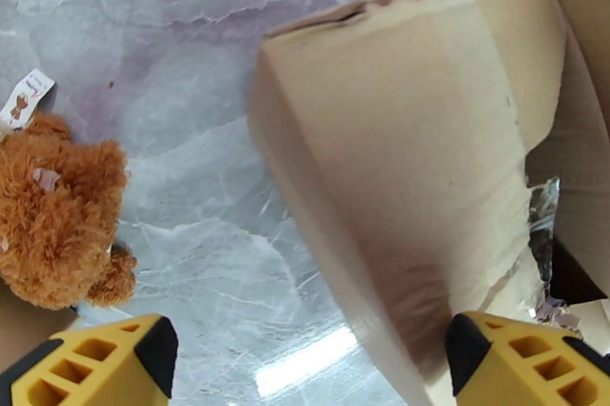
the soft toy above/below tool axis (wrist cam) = 16 millimeters up
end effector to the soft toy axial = 54 millimeters
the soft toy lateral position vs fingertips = 127 millimeters to the left
